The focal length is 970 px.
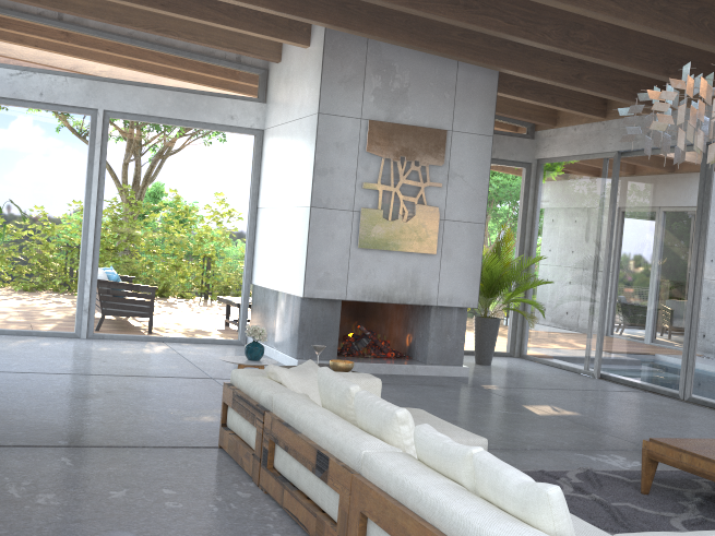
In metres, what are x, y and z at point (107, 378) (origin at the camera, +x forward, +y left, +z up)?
(8.52, 2.21, -0.98)

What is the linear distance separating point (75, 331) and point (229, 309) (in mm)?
1859

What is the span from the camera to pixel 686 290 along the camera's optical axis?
1046 centimetres

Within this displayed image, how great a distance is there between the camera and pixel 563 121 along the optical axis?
12649 millimetres

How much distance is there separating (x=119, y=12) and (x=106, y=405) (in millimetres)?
5290

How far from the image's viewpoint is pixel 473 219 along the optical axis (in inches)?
421

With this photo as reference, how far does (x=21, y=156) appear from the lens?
11010 mm

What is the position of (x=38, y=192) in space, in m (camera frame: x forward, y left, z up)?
(11.10, 3.66, 0.87)

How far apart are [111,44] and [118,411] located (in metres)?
5.71

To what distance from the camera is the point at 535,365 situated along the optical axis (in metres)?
12.6

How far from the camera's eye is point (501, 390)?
993 cm

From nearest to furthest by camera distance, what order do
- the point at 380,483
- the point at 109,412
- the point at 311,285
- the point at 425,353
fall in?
the point at 380,483 < the point at 109,412 < the point at 311,285 < the point at 425,353

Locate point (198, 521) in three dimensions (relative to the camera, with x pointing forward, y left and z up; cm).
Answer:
(453, 75, -119)

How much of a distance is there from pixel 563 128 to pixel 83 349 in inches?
262

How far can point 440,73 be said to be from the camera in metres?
10.5

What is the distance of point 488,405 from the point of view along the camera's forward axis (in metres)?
8.84

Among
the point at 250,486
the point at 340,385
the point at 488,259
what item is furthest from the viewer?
the point at 488,259

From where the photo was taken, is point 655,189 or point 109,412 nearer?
point 109,412

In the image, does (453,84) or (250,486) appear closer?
(250,486)

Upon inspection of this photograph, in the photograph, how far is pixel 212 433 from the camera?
6.54m

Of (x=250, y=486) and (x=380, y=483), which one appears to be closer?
(x=380, y=483)

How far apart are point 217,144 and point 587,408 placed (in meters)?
5.49

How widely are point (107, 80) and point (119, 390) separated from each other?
185 inches
